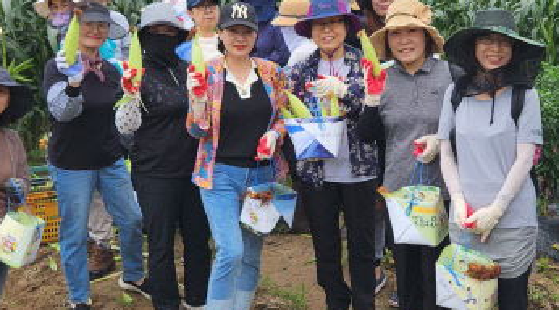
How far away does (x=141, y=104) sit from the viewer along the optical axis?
414 centimetres

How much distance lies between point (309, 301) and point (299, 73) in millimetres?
1957

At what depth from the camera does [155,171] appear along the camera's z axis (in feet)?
14.2

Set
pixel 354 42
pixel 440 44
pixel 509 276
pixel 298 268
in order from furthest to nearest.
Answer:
1. pixel 298 268
2. pixel 354 42
3. pixel 440 44
4. pixel 509 276

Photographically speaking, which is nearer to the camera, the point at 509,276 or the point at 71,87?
the point at 509,276

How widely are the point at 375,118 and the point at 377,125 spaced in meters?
0.05

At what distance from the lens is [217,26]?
437cm

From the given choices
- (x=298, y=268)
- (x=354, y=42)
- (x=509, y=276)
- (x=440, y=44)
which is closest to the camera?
(x=509, y=276)

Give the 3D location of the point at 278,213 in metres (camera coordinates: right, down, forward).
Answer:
(0.00, 0.35, 4.09)

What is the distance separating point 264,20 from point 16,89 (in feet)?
6.37

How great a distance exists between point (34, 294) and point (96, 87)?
7.02 ft

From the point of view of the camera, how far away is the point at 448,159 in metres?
3.48

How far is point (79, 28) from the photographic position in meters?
4.42

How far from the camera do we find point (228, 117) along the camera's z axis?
13.3ft

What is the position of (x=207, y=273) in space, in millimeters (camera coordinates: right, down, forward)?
(-493, 828, 4813)

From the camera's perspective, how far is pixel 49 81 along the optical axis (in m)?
4.43

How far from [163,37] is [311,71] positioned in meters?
0.94

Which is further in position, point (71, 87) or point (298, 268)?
point (298, 268)

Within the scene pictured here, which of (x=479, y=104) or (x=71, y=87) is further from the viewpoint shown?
(x=71, y=87)

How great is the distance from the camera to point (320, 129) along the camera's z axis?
3813 millimetres

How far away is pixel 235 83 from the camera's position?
4.08m

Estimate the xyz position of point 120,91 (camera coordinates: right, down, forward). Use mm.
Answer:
(-1061, -432, 4664)

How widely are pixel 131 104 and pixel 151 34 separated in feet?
1.66
